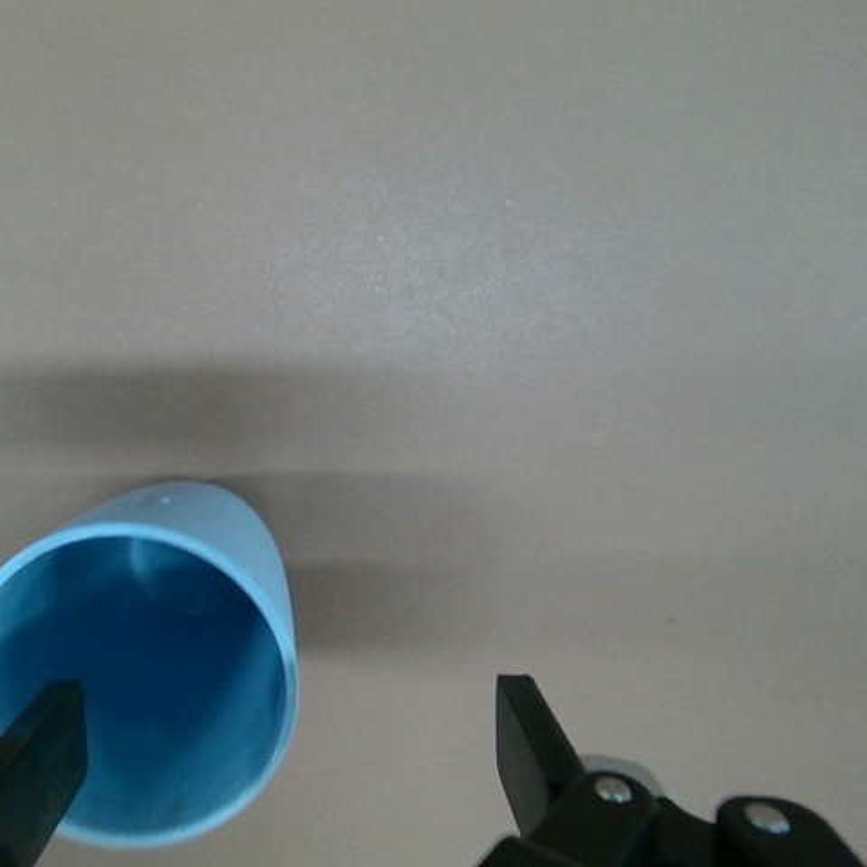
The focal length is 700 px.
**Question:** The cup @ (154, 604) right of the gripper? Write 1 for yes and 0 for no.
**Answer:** 0

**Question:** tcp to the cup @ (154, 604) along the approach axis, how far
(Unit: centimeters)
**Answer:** Approx. 9.0 cm.

